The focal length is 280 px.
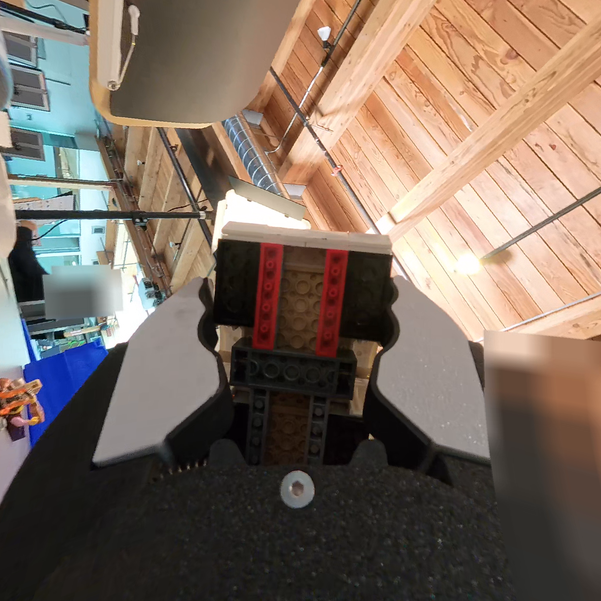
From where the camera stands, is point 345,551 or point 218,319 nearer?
point 345,551

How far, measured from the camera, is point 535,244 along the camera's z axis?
1958mm

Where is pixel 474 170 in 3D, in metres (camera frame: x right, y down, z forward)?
(1.248, -0.933, 2.014)

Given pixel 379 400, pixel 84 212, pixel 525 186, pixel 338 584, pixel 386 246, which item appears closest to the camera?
pixel 338 584

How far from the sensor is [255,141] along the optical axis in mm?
2879

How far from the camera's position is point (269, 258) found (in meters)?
0.11

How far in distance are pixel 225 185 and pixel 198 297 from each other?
137.62 inches

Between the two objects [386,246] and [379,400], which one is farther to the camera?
[386,246]

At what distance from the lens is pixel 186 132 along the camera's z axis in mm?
3359

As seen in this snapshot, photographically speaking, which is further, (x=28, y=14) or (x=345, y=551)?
(x=28, y=14)

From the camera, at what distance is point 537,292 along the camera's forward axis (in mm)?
1995

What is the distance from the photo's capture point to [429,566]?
0.138 feet

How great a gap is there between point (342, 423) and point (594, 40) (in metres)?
2.30

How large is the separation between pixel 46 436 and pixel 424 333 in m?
0.10

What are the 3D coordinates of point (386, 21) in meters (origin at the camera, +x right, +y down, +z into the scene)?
(0.635, -2.059, 2.053)

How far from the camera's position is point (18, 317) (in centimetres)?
54.6

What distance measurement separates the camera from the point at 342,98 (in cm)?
249.4

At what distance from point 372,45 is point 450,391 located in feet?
9.69

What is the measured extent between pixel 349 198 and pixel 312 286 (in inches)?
122.81

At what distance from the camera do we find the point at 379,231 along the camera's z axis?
220.8 cm

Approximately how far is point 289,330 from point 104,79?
478 millimetres

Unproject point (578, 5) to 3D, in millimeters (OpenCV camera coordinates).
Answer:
(1609, -1712, 1616)

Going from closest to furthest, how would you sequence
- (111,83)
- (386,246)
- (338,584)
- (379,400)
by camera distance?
(338,584), (379,400), (386,246), (111,83)
